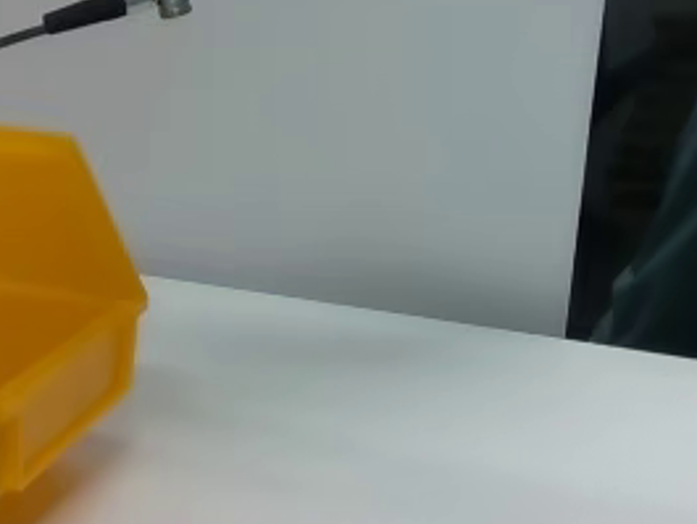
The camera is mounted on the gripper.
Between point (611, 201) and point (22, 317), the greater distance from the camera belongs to point (611, 201).
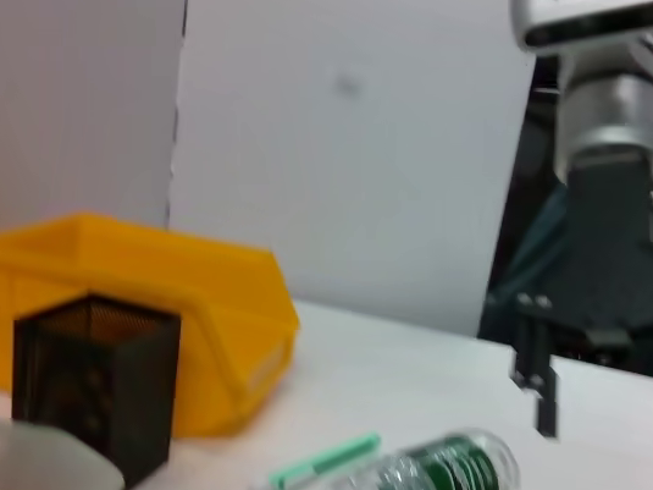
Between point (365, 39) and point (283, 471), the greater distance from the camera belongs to point (365, 39).
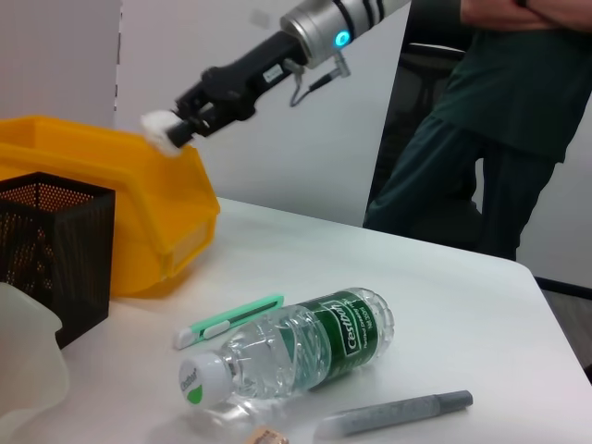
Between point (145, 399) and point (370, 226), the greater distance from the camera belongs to point (370, 226).
